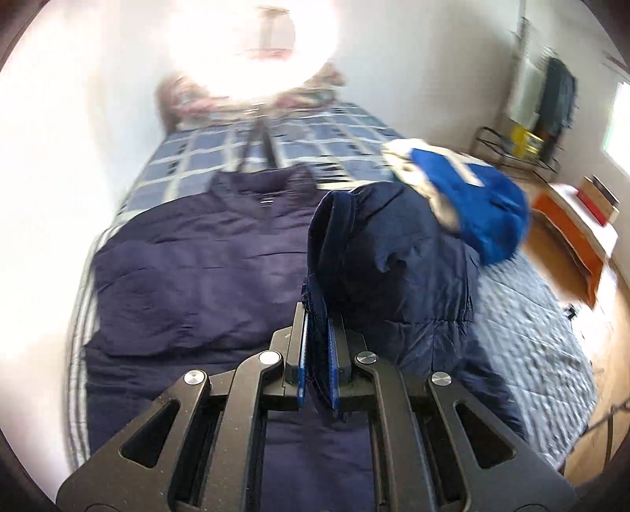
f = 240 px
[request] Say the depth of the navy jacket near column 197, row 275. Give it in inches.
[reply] about 12.0 in
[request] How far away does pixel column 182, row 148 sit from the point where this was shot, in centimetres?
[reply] about 67.0 cm
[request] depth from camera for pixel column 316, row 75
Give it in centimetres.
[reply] about 77.6 cm
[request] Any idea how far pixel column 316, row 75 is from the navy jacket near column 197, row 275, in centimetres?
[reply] about 88.3 cm
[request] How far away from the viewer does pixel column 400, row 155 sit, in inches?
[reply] about 17.1 in
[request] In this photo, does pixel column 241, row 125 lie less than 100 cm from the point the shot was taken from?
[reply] yes
